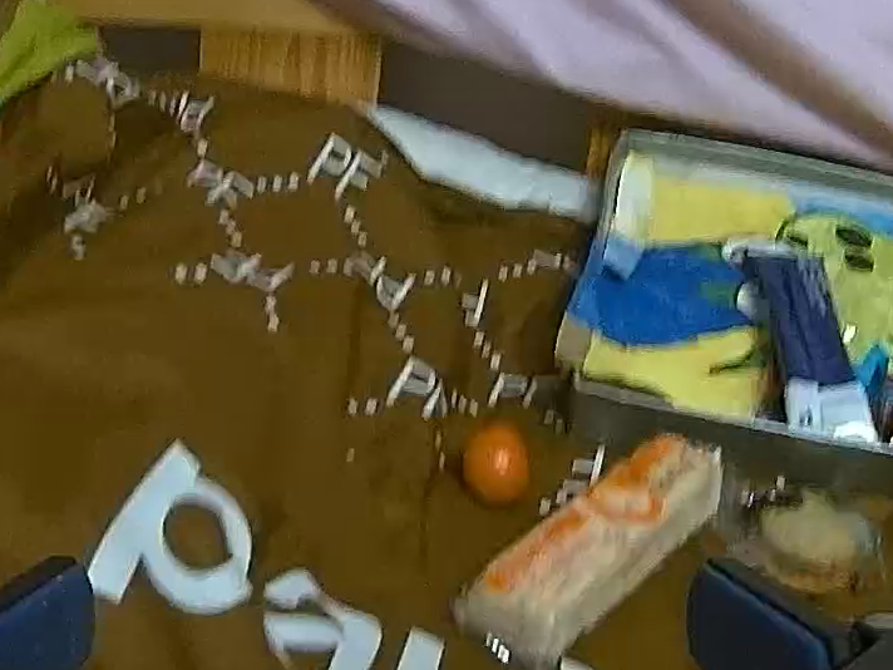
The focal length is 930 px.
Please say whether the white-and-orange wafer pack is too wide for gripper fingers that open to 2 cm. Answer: yes
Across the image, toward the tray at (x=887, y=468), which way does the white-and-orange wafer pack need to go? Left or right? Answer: right
